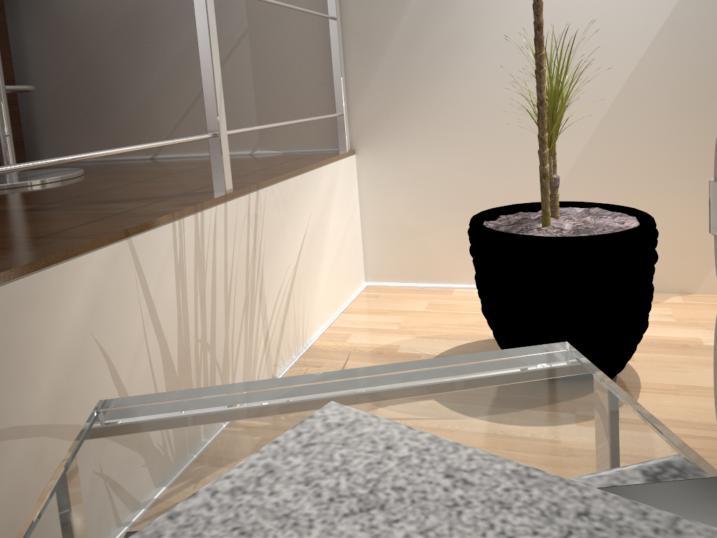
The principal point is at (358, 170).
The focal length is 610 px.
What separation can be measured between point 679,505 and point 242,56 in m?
1.98

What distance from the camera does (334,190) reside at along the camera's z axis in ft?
5.87

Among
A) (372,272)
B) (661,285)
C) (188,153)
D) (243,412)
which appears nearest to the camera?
(243,412)

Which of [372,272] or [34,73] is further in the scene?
[34,73]

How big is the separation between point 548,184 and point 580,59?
0.62 m

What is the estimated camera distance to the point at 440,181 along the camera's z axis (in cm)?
191

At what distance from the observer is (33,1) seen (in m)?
2.29

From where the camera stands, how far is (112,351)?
898 mm

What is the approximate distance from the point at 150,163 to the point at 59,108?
57 cm

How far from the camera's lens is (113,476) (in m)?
0.39

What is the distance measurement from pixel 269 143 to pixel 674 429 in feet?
4.66

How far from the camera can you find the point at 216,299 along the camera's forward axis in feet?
3.83

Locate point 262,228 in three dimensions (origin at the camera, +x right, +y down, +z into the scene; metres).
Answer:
(-0.21, 0.13, 1.36)

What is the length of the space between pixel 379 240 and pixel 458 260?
262mm

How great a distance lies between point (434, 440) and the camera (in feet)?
0.76

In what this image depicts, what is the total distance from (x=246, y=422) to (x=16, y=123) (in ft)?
7.24

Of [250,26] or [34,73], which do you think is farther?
[34,73]

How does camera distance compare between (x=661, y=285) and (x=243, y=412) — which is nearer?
(x=243, y=412)

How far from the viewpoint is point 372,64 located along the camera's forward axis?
1.92 meters

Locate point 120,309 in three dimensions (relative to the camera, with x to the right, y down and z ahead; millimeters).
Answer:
(-356, 208, 916)

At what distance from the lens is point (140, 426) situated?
45cm

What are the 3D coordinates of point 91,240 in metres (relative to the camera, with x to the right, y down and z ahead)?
(-0.38, 0.10, 0.87)

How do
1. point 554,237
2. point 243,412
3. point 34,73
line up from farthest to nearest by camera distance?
point 34,73, point 554,237, point 243,412
